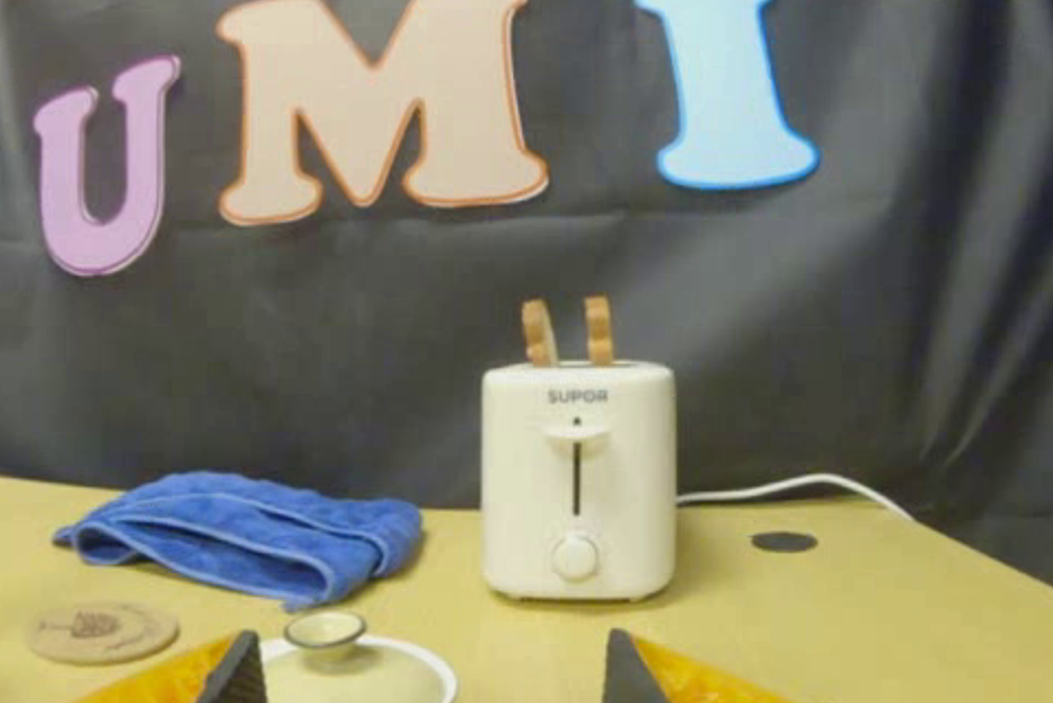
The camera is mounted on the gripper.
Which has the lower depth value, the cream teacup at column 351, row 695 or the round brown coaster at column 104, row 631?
The cream teacup
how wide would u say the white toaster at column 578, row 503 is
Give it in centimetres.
13.7 centimetres
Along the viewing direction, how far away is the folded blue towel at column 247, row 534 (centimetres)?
53.5 centimetres
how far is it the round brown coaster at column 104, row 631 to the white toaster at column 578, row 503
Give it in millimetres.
335 millimetres
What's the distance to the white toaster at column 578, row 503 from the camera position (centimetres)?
47.0 centimetres
